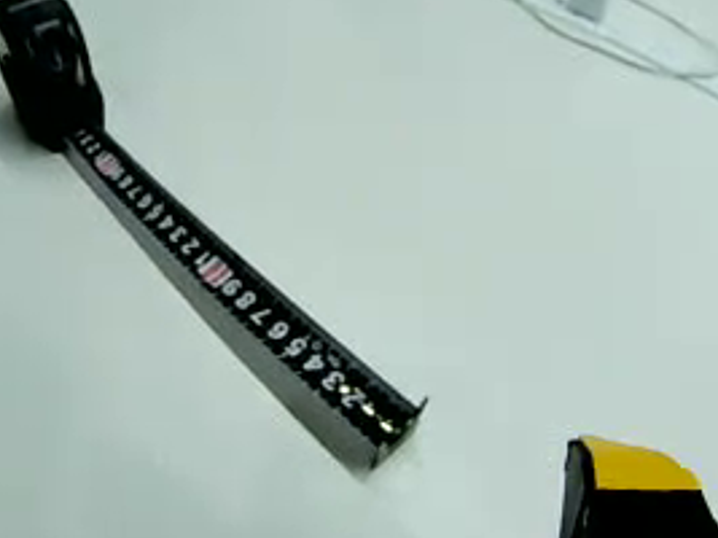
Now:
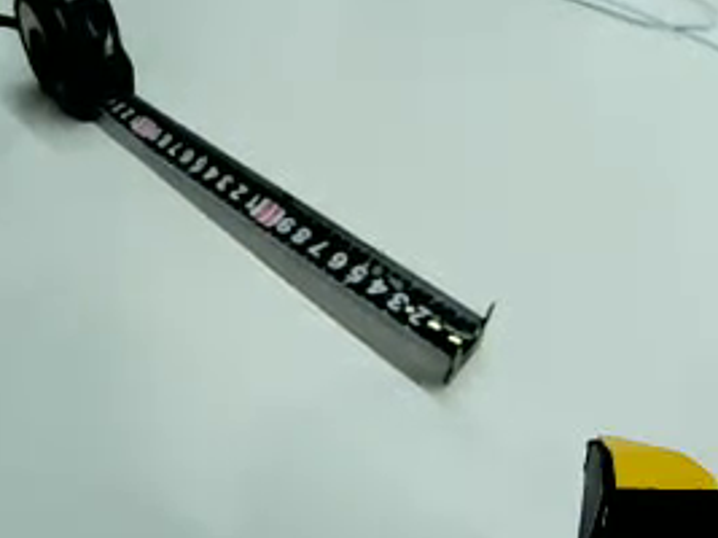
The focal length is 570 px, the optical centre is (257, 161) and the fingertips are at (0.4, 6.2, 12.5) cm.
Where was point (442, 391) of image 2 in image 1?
[369, 476]
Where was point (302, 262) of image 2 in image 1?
[242, 329]
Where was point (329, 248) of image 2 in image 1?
[271, 316]
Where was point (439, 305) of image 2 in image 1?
[374, 389]
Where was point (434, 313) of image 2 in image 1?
[368, 397]
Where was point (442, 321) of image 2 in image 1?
[375, 406]
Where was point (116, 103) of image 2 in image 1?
[84, 135]
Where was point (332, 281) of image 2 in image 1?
[269, 353]
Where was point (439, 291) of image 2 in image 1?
[375, 375]
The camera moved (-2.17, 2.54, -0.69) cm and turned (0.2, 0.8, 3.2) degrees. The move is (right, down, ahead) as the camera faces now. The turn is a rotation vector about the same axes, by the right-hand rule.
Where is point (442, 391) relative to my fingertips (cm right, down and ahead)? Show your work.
Match in image 1: (369, 476)
Lens distortion: too large to triangulate
Estimated depth ≈ 17.6 cm
Right of the camera ≈ 6.3 cm
Down from the camera ≈ 7.8 cm
From the fingertips = (right, down, depth) - fingertips = (6.3, 7.8, 17.6) - (0.4, 6.2, 12.5) = (5.9, 1.6, 5.1) cm
Would closing now pinch that exact spot? no
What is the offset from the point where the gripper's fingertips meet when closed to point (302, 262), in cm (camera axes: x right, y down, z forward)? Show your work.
Match in image 1: (242, 329)
Lens distortion: small
With the camera's turn undone = (242, 329) rotated by (-0.2, -0.8, -3.2) degrees = (243, 332)
Shift in y = 332 - 262 = 70 px
Pixels from centre = 332 - 161 = 171 px
Depth = (focal length * move down - pixels from centre * move ahead) / shift = (570 * 2.54 - 171 * (-0.69)) / 70 = (1447.8 - (-117.99)) / 70 = 1565.79 / 70 = 22.4 cm
Right of the camera = (x - centre x) * depth / focal length = (302 - 257) * 22.4 / 570 = 1.8 cm
Down from the camera = (y - centre y) * depth / focal length = (262 - 161) * 22.4 / 570 = 4.0 cm
From the fingertips = (right, down, depth) - fingertips = (1.8, 4.0, 22.4) - (0.4, 6.2, 12.5) = (1.4, -2.2, 9.9) cm
Would closing now pinch that exact spot? no
